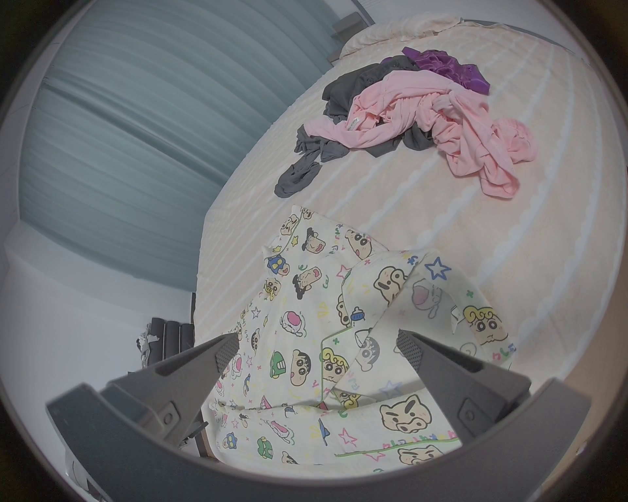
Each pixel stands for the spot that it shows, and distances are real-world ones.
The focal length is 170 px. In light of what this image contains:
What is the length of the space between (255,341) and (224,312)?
200mm

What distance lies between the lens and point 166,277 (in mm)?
1674

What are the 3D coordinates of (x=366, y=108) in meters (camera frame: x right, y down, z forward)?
(0.104, -0.280, 0.263)

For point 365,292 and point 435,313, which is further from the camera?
point 365,292

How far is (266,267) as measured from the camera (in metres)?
0.333

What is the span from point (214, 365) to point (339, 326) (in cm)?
17.6

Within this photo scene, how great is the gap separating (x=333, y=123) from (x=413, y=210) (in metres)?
0.277

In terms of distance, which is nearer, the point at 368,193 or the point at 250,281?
the point at 368,193

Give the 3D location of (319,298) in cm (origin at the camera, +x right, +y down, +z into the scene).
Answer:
(0.9, 7.1, 24.9)

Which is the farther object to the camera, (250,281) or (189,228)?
(189,228)

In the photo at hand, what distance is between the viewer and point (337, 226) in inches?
10.42

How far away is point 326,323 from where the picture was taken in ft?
0.738

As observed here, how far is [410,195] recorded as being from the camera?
0.701ft

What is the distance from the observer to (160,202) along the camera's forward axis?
1179mm

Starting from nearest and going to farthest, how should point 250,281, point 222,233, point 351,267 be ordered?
point 351,267 < point 250,281 < point 222,233

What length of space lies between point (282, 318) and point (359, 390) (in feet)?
0.555

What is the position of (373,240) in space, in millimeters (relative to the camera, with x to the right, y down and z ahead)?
(81, -15, 220)

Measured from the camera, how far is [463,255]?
0.485ft

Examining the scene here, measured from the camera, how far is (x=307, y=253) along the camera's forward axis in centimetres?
29.5

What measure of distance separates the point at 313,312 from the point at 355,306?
0.072 m

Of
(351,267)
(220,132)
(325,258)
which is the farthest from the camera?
(220,132)

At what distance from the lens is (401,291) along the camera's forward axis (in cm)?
18.0

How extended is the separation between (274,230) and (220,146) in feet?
4.083
